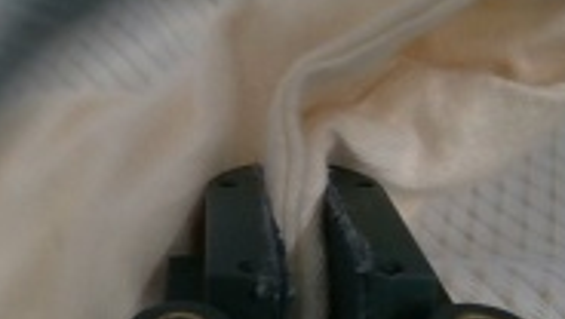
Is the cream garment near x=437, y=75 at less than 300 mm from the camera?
Yes
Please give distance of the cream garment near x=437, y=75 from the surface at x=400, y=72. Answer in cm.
approx 0.8 cm
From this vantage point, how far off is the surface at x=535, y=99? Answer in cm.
14.7 cm, roughly.
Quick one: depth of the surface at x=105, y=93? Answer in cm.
Roughly 16.7 cm.
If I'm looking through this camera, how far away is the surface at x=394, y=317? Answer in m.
0.080 m or so.
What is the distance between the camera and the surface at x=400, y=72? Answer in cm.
Roughly 14.7 cm.
